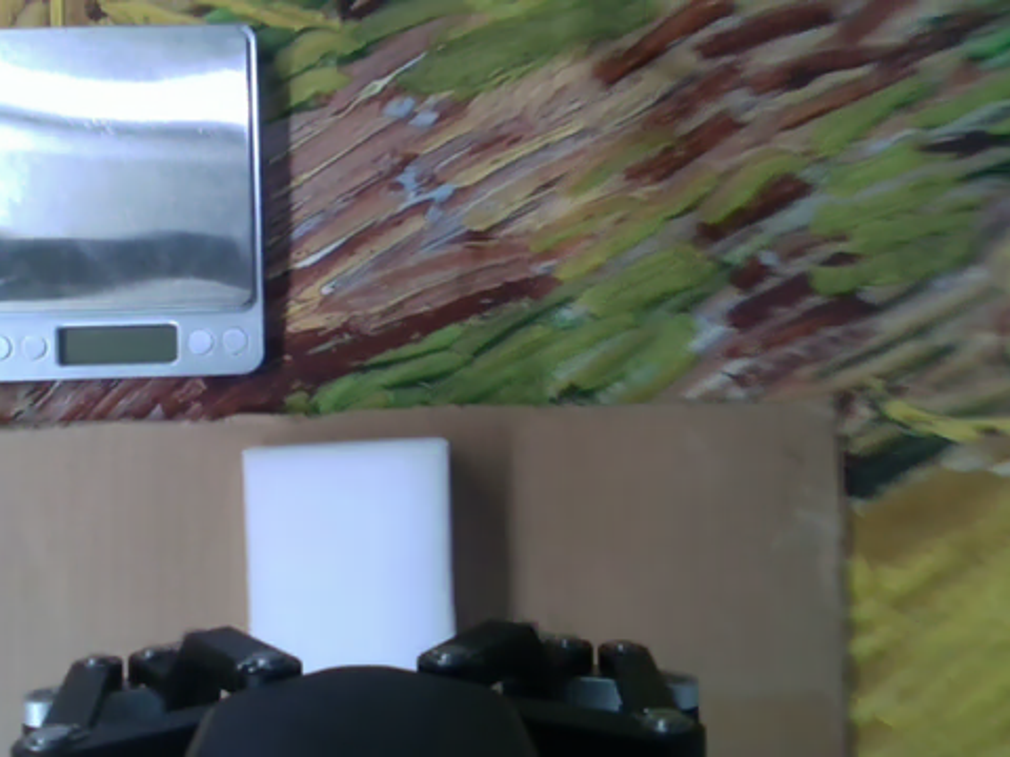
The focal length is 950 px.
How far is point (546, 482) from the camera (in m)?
0.347
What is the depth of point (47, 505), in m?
0.345
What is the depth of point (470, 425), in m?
0.347
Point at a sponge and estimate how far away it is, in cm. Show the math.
Pixel: (350, 551)
Endpoints: (248, 560), (451, 551)
Size in the image = √((451 - 248)² + (560 - 551)²) = 203 px
Actual size ≈ 6.8 cm
Distance from the camera = focal length · actual size / size in the image = 950 · 6.8 / 203 = 31.8 cm
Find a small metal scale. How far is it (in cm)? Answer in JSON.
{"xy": [110, 200], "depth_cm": 33.8}
